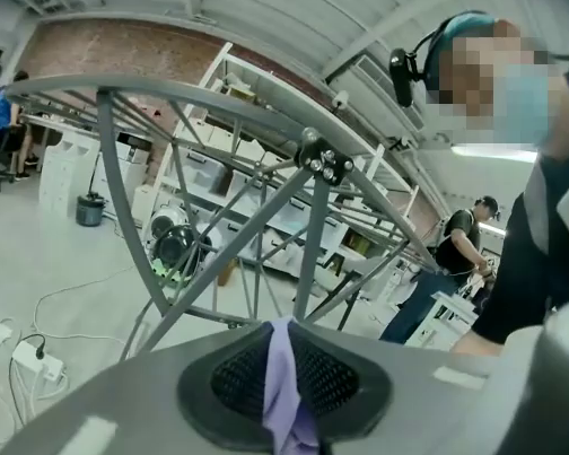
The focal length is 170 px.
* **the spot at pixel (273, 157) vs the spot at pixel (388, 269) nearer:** The spot at pixel (273, 157).
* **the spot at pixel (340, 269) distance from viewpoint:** 154 centimetres.
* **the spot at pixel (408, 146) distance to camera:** 232 centimetres.
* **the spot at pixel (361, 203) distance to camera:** 203 centimetres.
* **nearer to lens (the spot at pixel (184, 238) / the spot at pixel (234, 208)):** The spot at pixel (184, 238).
